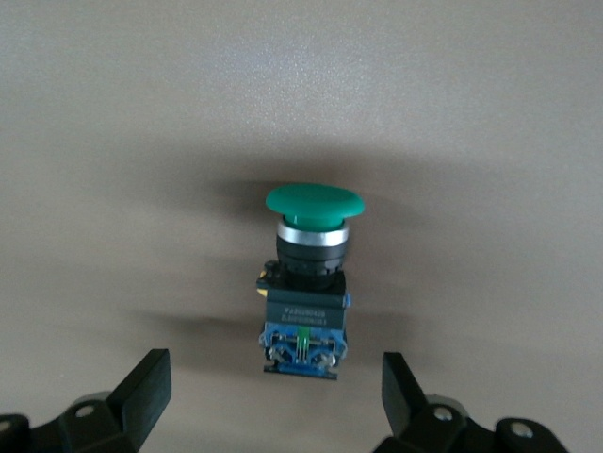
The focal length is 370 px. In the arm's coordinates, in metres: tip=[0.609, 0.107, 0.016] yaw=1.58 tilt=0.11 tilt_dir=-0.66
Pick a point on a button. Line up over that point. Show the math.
Button: at (307, 274)
Going straight down, the gripper lands at: (279, 360)
Offset right in the image: about 0.013 m
Offset up in the image: about 0.046 m
Image right, in the arm's axes = (cos(yaw), sin(yaw)) = (cos(1.58), sin(1.58)) = (-0.009, 1.000)
Image up, in the arm's axes = (-sin(yaw), cos(yaw)) = (-1.000, -0.009)
Move = offset right * image right + offset up * image up = 0.013 * (-0.009, 1.000) + 0.046 * (-1.000, -0.009) = (-0.046, 0.013) m
New position = tip + move = (0.609, 0.107) + (-0.046, 0.013) = (0.563, 0.120) m
Length of the move = sqrt((-0.046)^2 + 0.013^2) = 0.048 m
Lined up before the move (within 0.02 m)? 0.048 >= 0.02, so no
